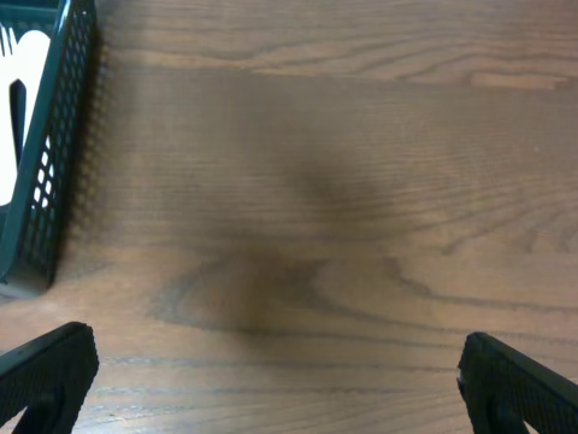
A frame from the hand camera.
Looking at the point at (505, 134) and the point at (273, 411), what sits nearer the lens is the point at (273, 411).
